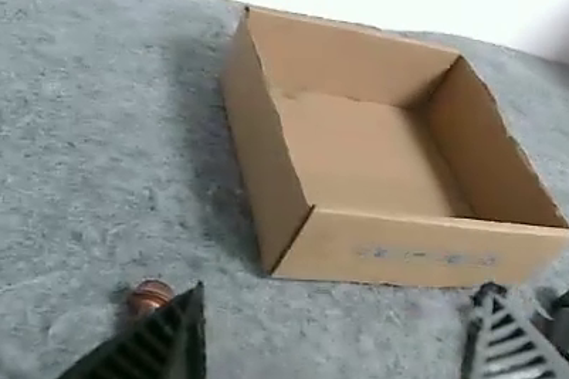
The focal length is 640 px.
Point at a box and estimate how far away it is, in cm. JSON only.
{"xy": [432, 249], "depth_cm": 29.9}
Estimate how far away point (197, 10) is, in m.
0.43
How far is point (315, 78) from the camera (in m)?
0.40
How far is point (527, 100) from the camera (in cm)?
51.0
